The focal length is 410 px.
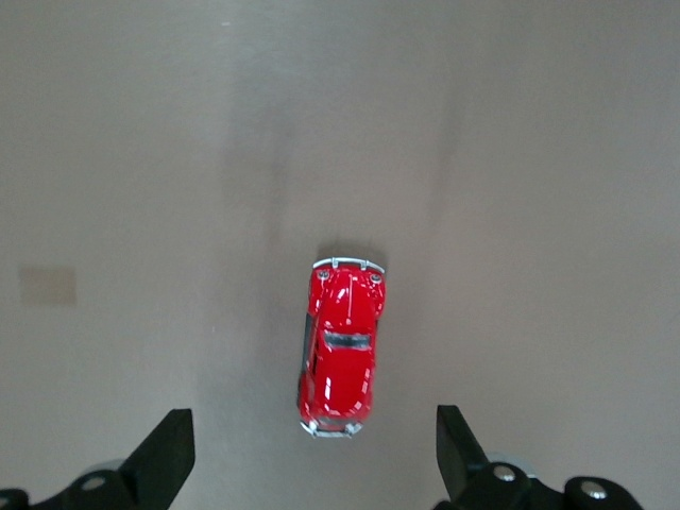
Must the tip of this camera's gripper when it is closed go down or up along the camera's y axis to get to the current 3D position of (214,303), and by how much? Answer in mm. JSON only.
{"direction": "up", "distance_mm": 36}

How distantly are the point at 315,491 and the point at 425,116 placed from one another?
0.257m

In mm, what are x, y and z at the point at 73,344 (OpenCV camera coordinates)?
(-158, 50, 240)

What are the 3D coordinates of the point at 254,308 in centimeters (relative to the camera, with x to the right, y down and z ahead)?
(-5.4, 3.0, 25.1)

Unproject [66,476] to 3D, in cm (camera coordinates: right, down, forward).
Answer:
(-17.3, 13.6, 25.5)

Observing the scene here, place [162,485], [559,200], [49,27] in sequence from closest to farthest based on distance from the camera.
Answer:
[162,485], [49,27], [559,200]

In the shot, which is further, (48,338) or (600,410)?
(600,410)

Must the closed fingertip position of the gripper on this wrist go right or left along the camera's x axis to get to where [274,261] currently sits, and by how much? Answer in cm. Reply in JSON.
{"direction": "left", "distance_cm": 3.1}

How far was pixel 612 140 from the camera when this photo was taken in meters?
0.262

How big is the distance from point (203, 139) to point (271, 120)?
39mm

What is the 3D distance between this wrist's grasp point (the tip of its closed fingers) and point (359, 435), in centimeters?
13.0

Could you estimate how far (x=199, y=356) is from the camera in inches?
9.92

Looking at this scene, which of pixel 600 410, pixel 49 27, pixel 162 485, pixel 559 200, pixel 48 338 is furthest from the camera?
pixel 600 410

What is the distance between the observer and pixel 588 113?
0.256 metres

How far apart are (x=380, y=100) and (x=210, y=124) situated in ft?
0.318

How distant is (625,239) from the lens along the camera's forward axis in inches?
10.94

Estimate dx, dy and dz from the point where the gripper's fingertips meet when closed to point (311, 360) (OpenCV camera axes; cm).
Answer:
(-0.8, -0.3, 7.5)

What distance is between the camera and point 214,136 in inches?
8.98

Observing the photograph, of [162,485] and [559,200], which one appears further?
[559,200]

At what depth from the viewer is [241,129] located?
0.229m

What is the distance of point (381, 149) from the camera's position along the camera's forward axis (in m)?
0.243

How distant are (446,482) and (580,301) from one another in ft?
0.666

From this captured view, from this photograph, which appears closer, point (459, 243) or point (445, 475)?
point (445, 475)

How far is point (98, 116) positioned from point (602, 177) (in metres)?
0.305

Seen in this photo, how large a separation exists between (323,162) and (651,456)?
338 millimetres

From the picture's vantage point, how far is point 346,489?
286 millimetres

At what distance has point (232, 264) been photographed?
0.800 feet
